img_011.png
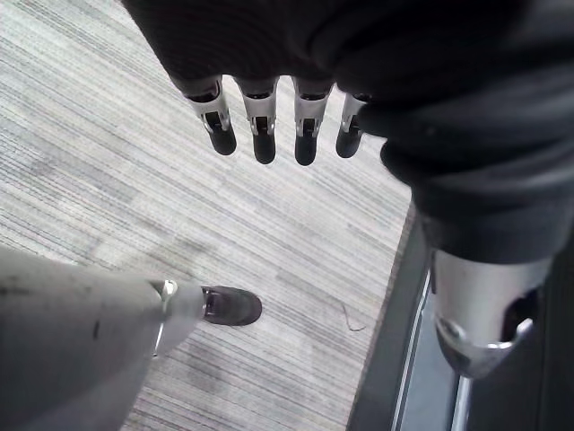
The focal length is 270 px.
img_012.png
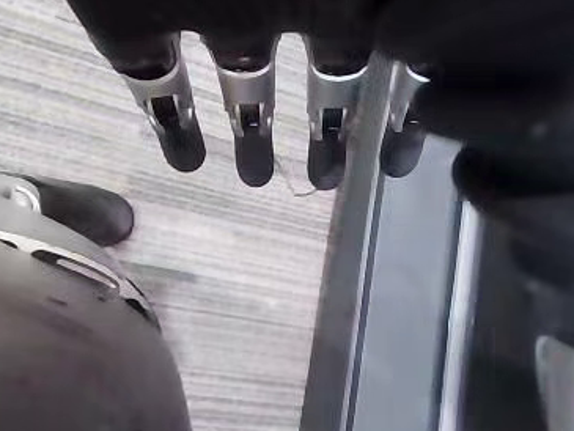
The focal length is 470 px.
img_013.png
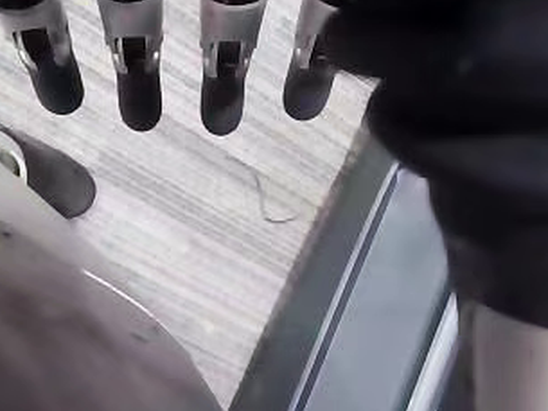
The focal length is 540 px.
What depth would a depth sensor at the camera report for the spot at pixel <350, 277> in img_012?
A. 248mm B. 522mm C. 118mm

B

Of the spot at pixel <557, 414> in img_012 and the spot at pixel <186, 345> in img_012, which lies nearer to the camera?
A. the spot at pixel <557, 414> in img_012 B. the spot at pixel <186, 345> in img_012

A

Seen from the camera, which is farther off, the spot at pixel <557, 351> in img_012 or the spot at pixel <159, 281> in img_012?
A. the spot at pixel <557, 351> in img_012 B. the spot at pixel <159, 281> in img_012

B

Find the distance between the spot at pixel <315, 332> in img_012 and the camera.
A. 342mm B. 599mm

B

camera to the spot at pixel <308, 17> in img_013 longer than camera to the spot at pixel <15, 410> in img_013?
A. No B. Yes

B

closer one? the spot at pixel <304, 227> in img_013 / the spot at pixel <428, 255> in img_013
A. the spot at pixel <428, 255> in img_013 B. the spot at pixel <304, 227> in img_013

A

